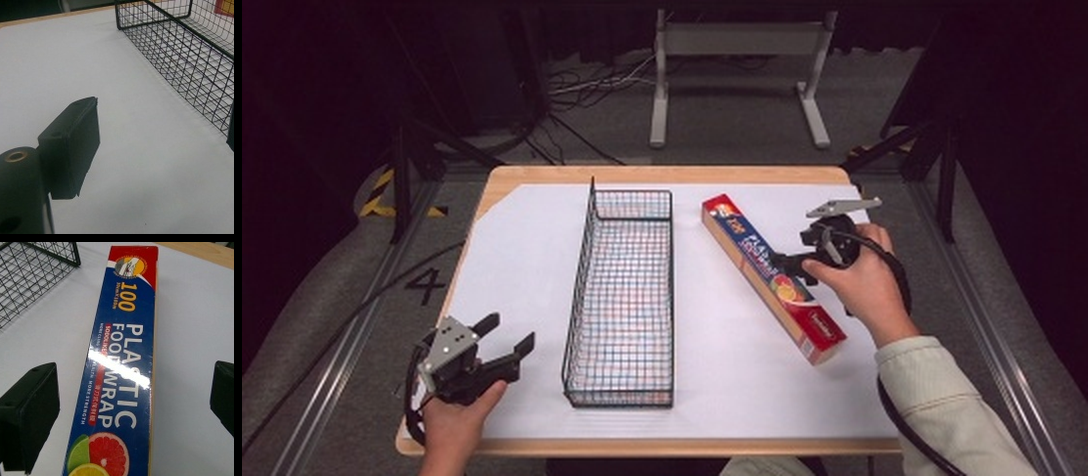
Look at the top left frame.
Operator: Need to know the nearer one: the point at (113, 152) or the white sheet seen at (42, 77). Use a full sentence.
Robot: Looking at the point at (113, 152) and the white sheet seen at (42, 77), the camera sits closer to the point at (113, 152).
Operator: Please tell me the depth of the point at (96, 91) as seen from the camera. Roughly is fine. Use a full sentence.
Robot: The point at (96, 91) is at a depth of 25 cm.
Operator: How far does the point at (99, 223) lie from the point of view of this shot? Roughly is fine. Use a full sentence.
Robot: Measured from the camera, the point at (99, 223) is 15 cm away.
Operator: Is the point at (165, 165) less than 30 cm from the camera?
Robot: yes
